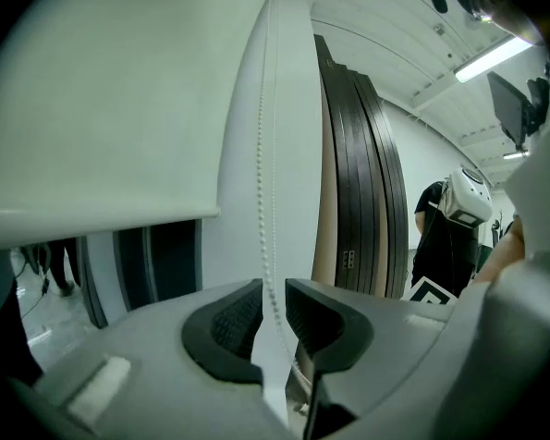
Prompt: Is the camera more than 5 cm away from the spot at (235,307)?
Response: Yes

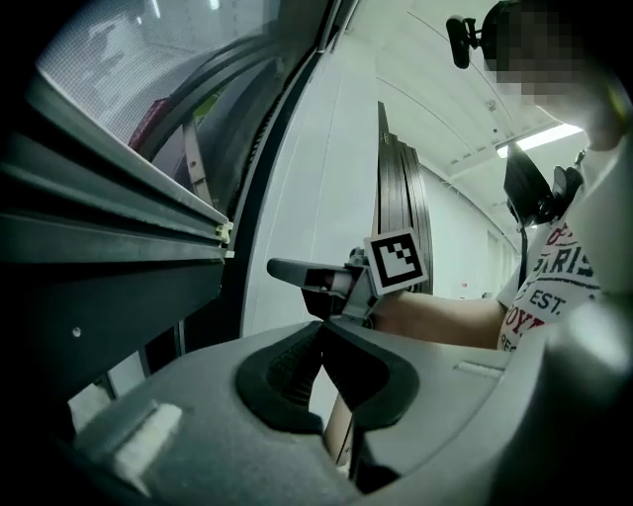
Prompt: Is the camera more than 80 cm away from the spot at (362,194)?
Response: No

